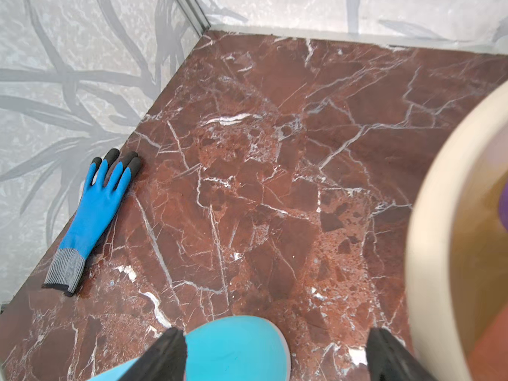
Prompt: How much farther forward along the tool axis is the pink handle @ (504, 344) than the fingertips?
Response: 1.7 in

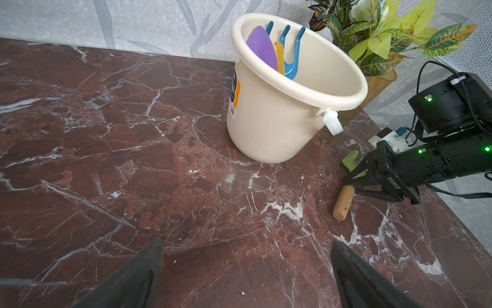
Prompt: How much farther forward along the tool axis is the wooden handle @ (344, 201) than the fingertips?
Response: 7.7 in

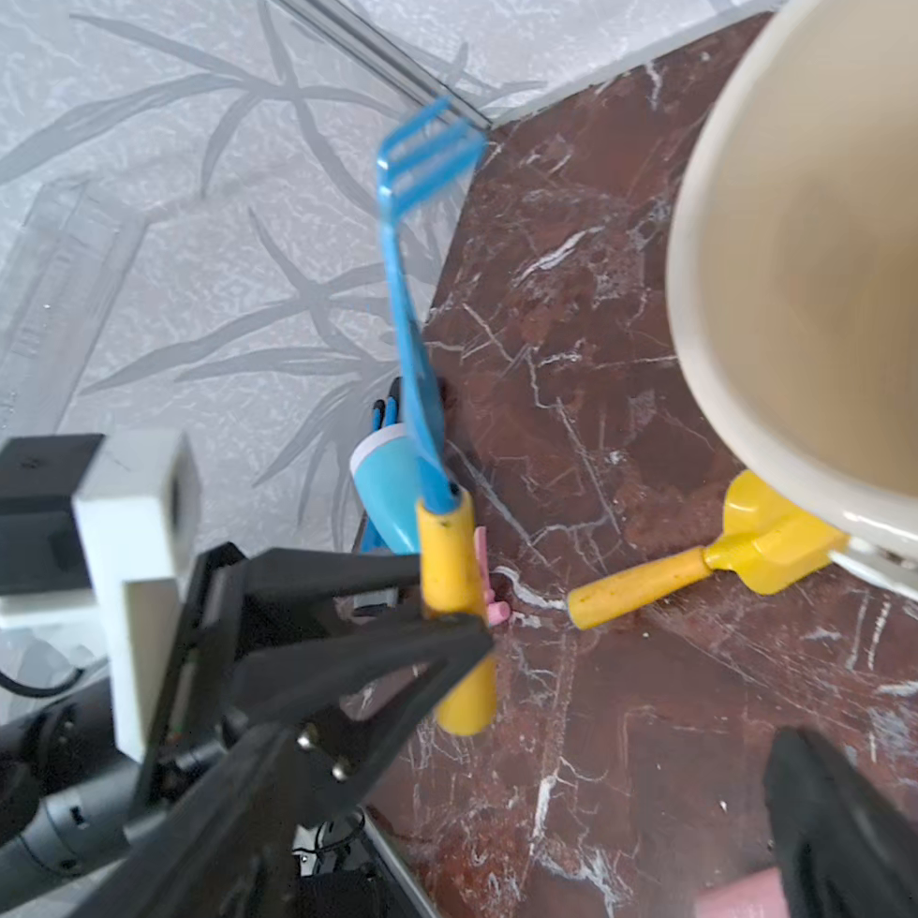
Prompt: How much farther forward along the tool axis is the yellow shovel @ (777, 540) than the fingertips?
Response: 9.0 in

